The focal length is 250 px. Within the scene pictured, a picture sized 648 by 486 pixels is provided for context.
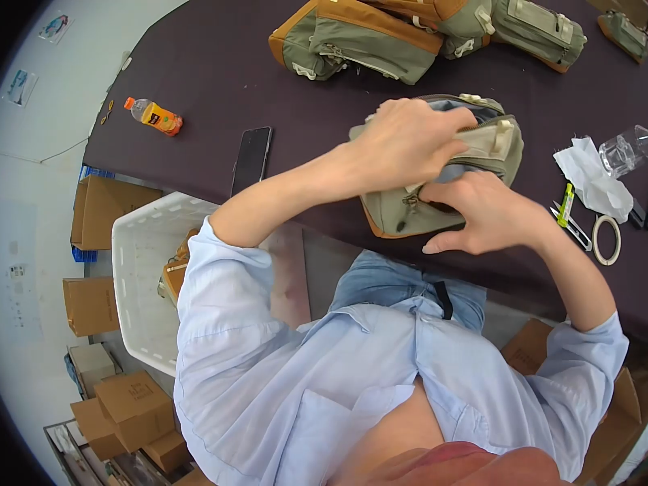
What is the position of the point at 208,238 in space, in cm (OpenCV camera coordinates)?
(-13.5, -0.5, 26.8)

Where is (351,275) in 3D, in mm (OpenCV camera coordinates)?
(64, 76, 579)

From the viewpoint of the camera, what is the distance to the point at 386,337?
0.24 m

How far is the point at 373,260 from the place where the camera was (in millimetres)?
575

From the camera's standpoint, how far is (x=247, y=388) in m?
0.18

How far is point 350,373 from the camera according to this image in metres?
0.20

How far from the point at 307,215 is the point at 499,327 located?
3.512ft

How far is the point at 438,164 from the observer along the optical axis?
0.632 feet

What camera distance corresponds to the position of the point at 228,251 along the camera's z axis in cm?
26.8

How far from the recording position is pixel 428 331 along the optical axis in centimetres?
25.4

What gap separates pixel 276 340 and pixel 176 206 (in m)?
0.72

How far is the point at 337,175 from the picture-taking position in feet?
0.66

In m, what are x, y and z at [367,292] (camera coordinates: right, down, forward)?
(0.095, 0.109, 0.534)

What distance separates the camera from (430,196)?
232 mm
